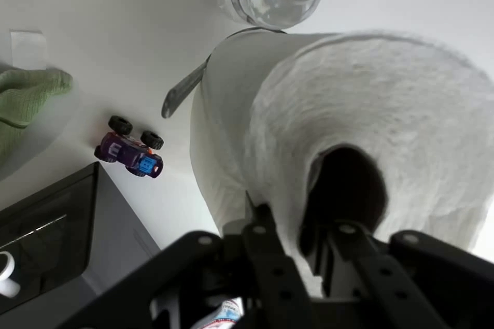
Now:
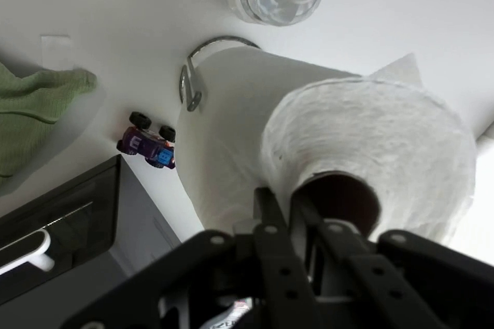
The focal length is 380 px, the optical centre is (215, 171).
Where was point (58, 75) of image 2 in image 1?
[29, 75]
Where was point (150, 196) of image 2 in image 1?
[131, 206]
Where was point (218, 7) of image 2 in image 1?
[205, 5]
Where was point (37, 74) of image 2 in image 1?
[6, 73]
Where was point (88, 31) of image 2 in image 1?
[63, 27]
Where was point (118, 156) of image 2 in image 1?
[96, 163]
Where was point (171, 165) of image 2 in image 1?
[154, 174]
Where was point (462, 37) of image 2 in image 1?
[458, 42]
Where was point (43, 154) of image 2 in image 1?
[14, 160]
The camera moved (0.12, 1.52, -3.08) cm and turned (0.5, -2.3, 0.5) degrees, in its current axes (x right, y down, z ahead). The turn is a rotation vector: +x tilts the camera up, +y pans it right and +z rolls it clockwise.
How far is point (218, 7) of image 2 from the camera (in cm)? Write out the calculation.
In image 1: (205, 5)
Lens distortion: small
With the camera's turn undone = (205, 5) rotated by (-0.5, 2.3, -0.5) degrees = (219, 9)
Shift in y = 9 - 7 = 2 px, too small to triangulate
Depth: about 45.3 cm
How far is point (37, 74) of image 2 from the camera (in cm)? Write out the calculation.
In image 1: (6, 73)
Lens distortion: small
With the camera's turn undone = (6, 73) rotated by (-0.5, 2.3, -0.5) degrees = (25, 80)
Shift in x = 25 - 37 = -12 px
Pixels from centre = 25 - 215 = -190 px
Depth = (focal length * move right - pixels from centre * move ahead) / shift = (380 * 0.12 - (-190) * (-3.08)) / (-12) = (45.6 - 585.2) / (-12) = -539.6 / (-12) = 45.0 cm
